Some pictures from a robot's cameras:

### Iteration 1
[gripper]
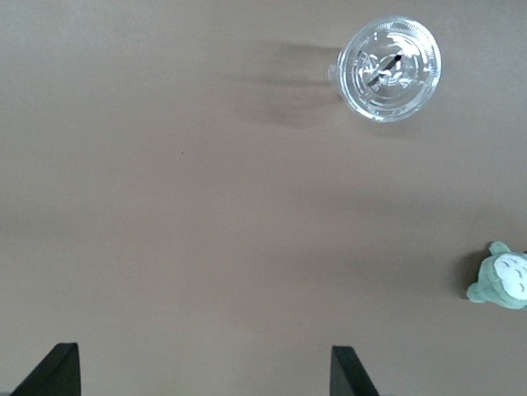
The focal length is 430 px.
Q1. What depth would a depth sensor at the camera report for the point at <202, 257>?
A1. The depth is 61.0 cm.


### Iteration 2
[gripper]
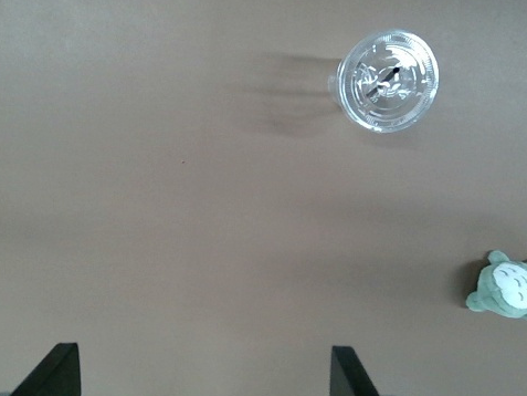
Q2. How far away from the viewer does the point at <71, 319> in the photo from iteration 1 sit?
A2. Somewhere near 62.2 cm.

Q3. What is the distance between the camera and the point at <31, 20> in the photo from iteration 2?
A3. It's roughly 51.7 cm from the lens.

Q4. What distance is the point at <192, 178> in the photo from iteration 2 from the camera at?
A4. About 58.0 cm from the camera.

